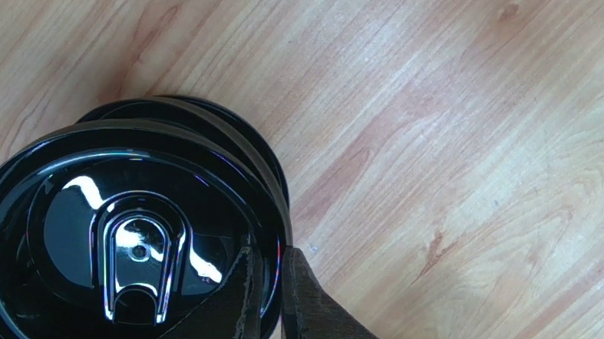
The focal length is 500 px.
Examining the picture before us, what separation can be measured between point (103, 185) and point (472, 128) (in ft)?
0.537

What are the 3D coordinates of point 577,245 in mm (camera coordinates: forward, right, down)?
(258, 140, 39)

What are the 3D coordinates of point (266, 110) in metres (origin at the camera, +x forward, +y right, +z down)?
(0.214, -0.015, -0.025)

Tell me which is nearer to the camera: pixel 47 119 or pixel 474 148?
pixel 47 119

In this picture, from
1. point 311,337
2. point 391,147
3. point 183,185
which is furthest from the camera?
point 391,147

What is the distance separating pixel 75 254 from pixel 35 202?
21mm

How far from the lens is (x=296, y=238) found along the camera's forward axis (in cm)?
23.1

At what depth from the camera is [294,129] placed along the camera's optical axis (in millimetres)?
218

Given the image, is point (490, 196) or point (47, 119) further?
point (490, 196)

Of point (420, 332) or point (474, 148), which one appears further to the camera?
point (420, 332)

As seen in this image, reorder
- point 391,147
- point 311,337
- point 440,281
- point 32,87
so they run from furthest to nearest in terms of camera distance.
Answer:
point 440,281, point 391,147, point 32,87, point 311,337

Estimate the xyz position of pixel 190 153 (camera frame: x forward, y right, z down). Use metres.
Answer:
(0.133, -0.030, -0.004)

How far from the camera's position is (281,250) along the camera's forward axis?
0.464 feet

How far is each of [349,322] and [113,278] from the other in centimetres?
8.9

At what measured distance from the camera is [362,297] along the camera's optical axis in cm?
24.5

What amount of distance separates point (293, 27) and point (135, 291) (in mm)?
121

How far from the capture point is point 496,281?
0.836ft

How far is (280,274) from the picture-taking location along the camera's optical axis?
0.390 ft

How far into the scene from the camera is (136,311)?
6.07 inches

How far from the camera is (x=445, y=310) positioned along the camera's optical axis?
0.835ft

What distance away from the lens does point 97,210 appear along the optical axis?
143mm

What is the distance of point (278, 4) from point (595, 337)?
0.244 meters

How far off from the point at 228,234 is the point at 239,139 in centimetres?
3.6
